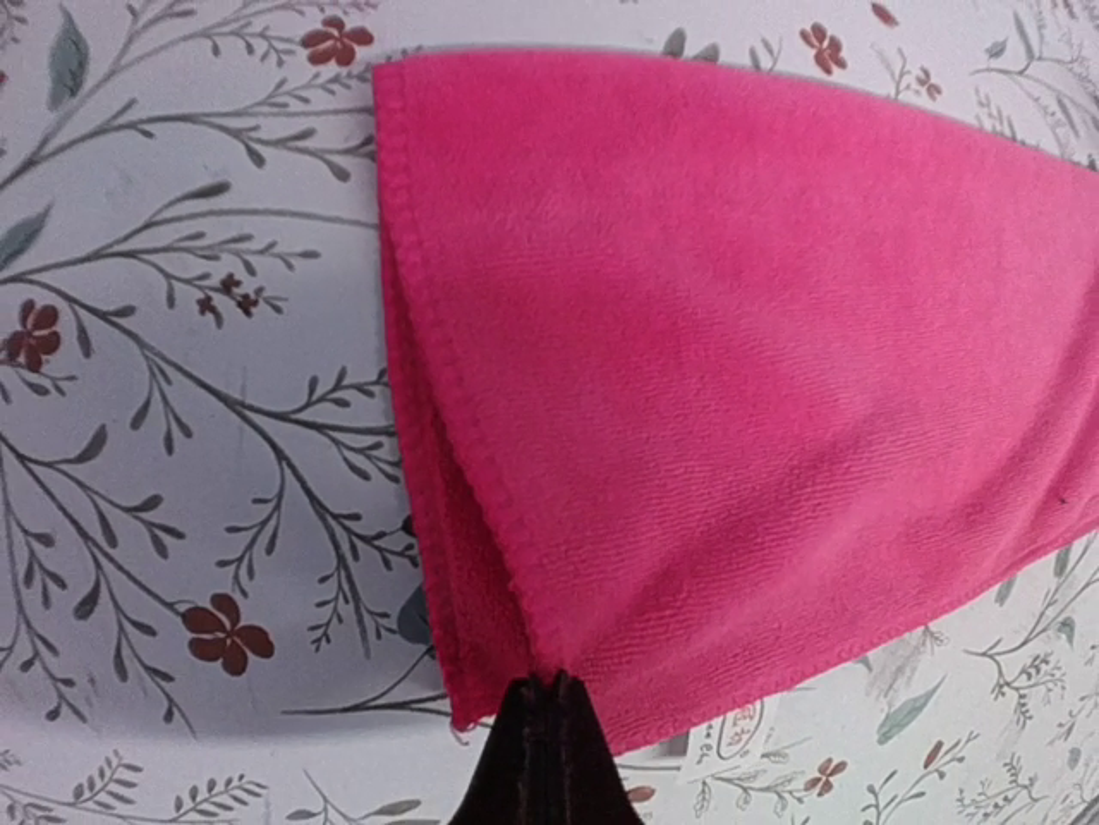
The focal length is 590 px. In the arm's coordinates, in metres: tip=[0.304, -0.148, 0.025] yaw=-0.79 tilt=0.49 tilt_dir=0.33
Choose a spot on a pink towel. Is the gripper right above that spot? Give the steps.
Pink towel: pixel (746, 339)
Going straight down, the gripper lands at: (531, 671)
Gap right in the picture ≈ 0.046 m
Gap up in the picture ≈ 0.065 m
Picture right, in the arm's axes = (cos(yaw), sin(yaw)) = (cos(-0.79), sin(-0.79)) = (0.704, -0.710)
Picture up, in the arm's axes = (-sin(yaw), cos(yaw)) = (0.710, 0.704)
Move = gap right × picture right + gap up × picture up = 0.046 × (0.704, -0.710) + 0.065 × (0.710, 0.704) = (0.079, 0.013) m
Goal = tip + move = (0.304, -0.148) + (0.079, 0.013) = (0.383, -0.135) m
Length of the move = √(0.079² + 0.013²) = 0.080 m
Lined up (within 0.02 m)? 0.080 ≥ 0.02, so no
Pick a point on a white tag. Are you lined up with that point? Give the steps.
White tag: pixel (727, 743)
Going straight down, the gripper lands at: (531, 671)
Gap right in the picture ≈ 0.052 m
Gap up in the picture ≈ -0.034 m
Picture right, in the arm's axes = (cos(yaw), sin(yaw)) = (cos(-0.79), sin(-0.79)) = (0.704, -0.710)
Picture up, in the arm's axes = (-sin(yaw), cos(yaw)) = (0.710, 0.704)
Move = gap right × picture right + gap up × picture up = 0.052 × (0.704, -0.710) + (-0.034) × (0.710, 0.704) = (0.012, -0.061) m
Goal = tip + move = (0.304, -0.148) + (0.012, -0.061) = (0.316, -0.209) m
Length of the move = √(0.012² + (-0.061)²) = 0.062 m
Lined up (within 0.02 m)? 0.062 ≥ 0.02, so no
